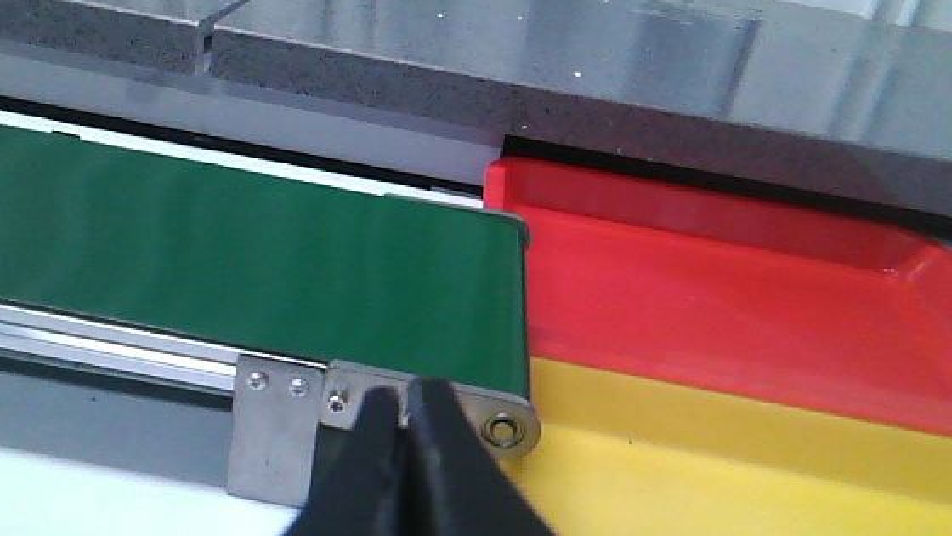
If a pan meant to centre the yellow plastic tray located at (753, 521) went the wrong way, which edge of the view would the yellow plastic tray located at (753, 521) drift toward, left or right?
right
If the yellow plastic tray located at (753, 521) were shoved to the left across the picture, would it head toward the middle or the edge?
the middle
